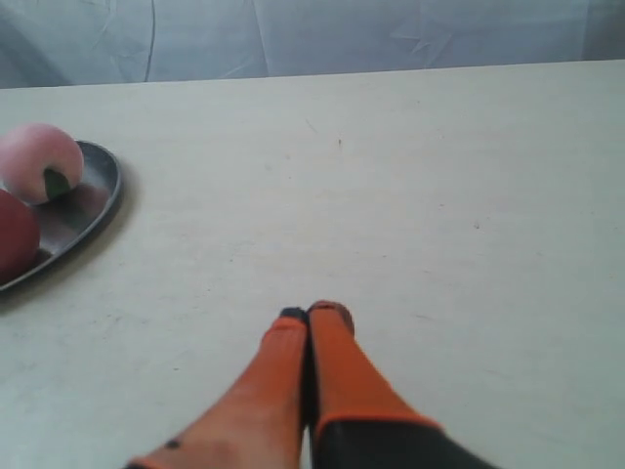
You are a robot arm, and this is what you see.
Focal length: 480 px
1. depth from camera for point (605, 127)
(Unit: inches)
18.8 inches.
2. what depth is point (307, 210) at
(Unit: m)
0.430 metres.
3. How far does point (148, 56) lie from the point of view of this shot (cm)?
84.3 centimetres.
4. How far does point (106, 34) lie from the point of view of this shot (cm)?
83.2 centimetres.
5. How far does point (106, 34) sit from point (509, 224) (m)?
0.746 metres.
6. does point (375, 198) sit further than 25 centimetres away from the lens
Yes.
